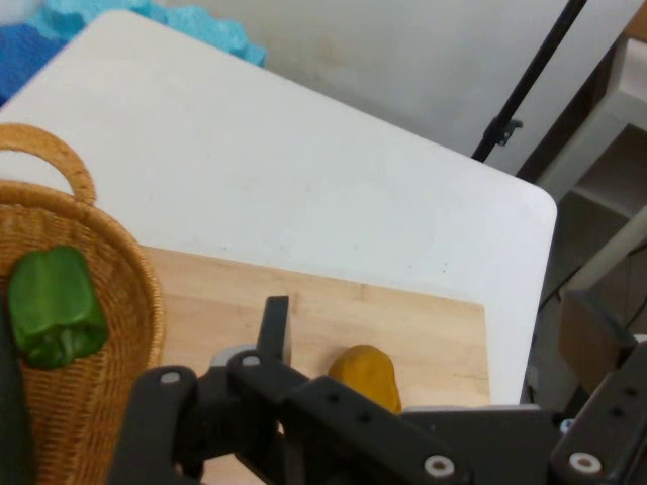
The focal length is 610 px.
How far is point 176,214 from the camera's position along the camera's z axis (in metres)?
0.612

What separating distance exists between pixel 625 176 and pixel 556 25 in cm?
68.8

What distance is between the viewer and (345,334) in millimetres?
562

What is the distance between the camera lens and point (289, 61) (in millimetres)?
1240

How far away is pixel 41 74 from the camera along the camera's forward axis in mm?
675

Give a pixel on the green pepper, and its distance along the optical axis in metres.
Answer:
[54, 307], 0.449 metres

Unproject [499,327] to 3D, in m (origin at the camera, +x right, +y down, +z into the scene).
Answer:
(0.177, 0.087, 0.621)

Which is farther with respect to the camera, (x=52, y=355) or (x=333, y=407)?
(x=52, y=355)

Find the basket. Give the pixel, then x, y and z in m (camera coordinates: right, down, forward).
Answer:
(112, 333), at (-0.174, 0.076, 0.507)

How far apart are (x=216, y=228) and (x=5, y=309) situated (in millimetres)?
215

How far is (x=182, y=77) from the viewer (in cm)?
71.9

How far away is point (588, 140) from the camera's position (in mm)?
1151

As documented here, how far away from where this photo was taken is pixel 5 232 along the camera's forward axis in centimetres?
51.1

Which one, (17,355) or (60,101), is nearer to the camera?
(17,355)

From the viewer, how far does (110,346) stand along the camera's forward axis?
50.1 cm

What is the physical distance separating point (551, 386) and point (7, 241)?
3.524 feet

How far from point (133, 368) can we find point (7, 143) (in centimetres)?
19.3

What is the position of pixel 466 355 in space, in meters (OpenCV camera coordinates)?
(0.134, 0.107, 0.576)

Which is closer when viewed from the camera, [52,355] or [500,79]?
[52,355]
